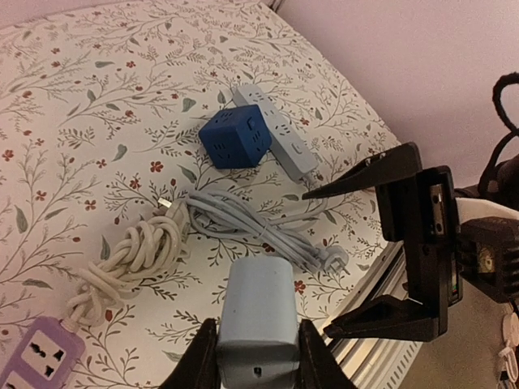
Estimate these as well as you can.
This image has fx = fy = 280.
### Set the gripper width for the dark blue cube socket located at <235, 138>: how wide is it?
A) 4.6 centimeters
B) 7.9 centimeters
B)

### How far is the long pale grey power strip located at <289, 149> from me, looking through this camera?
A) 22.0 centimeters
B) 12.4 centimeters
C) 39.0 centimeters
C)

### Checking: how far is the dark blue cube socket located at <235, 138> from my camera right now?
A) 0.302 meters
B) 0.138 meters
A)

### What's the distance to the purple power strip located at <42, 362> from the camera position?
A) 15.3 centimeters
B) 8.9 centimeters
A)

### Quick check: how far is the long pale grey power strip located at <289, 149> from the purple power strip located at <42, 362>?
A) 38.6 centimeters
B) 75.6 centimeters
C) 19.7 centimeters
A)

